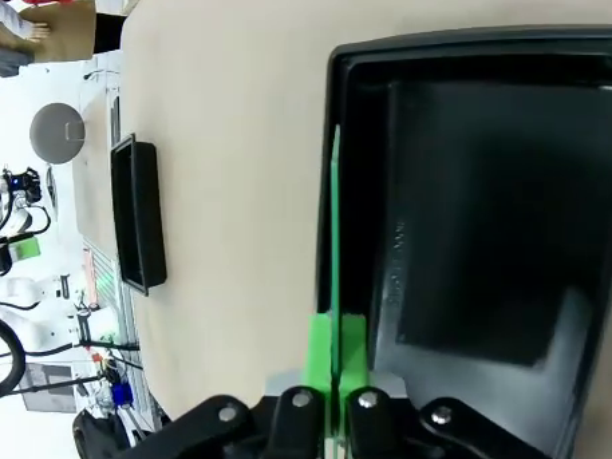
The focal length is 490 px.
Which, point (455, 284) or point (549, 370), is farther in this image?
point (455, 284)

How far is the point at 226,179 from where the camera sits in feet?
1.25

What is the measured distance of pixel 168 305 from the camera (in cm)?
56.3

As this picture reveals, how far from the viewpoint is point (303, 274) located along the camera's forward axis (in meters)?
0.30

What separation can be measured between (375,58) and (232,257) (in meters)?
0.24

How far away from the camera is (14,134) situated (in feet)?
8.41

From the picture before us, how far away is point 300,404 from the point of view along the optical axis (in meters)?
0.11

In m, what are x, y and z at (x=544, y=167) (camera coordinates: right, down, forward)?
(0.085, -0.022, 0.156)

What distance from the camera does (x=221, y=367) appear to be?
44.1 cm

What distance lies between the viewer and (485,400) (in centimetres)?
18.7

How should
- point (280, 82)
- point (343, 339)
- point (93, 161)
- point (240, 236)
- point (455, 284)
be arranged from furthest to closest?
point (93, 161), point (240, 236), point (280, 82), point (455, 284), point (343, 339)

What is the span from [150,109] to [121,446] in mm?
1524

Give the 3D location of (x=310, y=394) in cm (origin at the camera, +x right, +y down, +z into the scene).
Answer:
(0.1, 4.0, 11.2)

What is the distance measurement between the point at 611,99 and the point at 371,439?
127 millimetres

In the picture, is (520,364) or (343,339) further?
(520,364)

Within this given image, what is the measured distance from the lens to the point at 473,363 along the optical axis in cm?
19.2

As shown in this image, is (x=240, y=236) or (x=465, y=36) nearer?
(x=465, y=36)

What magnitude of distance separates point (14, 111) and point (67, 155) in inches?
49.69

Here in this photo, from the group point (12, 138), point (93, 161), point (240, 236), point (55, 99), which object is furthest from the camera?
point (55, 99)

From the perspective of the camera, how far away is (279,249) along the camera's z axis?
1.055 feet

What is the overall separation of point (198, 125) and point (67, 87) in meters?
2.88

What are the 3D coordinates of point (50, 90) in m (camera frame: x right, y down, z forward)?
(-1.659, -0.880, 2.701)

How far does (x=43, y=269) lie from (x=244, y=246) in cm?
239.1
